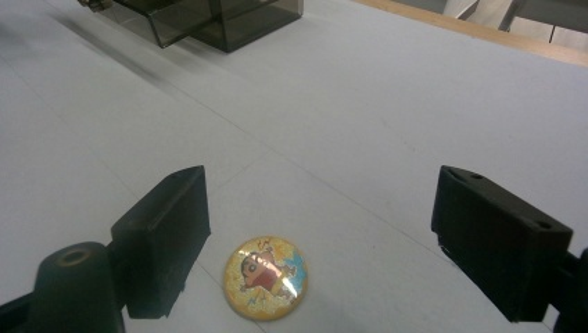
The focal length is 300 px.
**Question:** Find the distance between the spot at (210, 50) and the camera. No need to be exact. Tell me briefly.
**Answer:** Roughly 13 in.

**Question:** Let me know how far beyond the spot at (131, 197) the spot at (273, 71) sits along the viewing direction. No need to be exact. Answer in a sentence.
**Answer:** That's about 4 in.

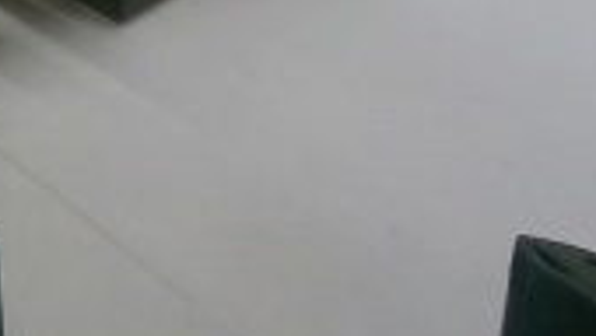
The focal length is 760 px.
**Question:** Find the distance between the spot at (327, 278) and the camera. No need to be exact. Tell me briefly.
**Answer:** Roughly 8 in.

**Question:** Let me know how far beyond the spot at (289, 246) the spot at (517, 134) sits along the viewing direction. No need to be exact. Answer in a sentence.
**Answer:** That's about 2 in.

